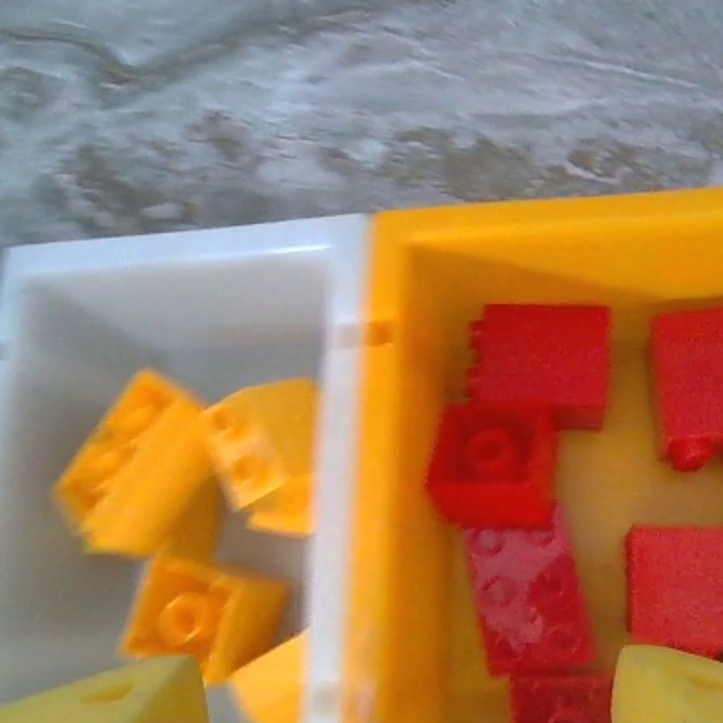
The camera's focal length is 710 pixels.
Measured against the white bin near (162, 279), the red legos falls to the right in the image.
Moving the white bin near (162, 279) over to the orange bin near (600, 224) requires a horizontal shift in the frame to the right.
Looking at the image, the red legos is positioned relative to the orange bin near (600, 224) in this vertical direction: down.
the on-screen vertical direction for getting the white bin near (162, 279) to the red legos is down
